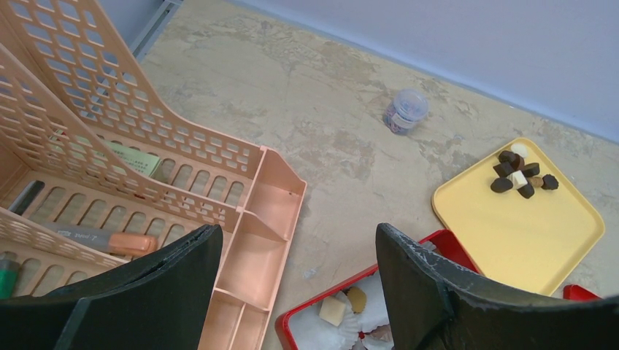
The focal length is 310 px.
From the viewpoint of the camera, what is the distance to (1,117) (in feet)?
0.909

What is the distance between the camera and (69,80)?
0.336 m

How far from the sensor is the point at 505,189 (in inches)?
20.88

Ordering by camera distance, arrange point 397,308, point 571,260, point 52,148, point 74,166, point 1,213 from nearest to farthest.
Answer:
point 397,308 < point 1,213 < point 52,148 < point 74,166 < point 571,260

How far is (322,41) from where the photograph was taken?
605 millimetres

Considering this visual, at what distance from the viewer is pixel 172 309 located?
95 mm

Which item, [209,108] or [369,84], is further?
[369,84]

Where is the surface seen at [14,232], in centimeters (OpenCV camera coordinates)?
(-27.2, 4.9, 28.2)

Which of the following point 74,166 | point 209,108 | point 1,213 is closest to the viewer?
point 1,213

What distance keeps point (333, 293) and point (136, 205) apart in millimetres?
260

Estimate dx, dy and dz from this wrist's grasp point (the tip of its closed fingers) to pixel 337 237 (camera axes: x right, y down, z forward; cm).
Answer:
(4.0, 5.6, 28.0)

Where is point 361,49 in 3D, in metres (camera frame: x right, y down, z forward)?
(0.097, -0.263, 0.641)

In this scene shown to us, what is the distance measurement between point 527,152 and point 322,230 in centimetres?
44.3

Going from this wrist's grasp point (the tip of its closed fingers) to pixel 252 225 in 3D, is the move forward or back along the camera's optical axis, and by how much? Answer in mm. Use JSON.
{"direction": "forward", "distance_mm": 200}

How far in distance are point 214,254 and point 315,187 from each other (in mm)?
323

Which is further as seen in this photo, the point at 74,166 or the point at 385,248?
the point at 74,166

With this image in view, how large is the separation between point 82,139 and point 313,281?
0.290 m

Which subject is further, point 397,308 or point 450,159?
point 450,159

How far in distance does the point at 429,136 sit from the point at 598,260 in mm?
355

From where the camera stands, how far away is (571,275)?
0.504m

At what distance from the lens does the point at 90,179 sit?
13.64 inches

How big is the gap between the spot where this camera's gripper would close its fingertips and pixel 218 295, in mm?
204

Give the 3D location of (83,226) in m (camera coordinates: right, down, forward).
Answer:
(-0.256, 0.053, 0.344)

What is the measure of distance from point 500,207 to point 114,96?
584 millimetres

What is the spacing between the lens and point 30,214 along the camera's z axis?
343mm

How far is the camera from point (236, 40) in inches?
21.61

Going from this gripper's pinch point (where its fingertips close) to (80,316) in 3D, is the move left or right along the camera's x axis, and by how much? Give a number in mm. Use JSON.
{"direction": "left", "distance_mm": 35}
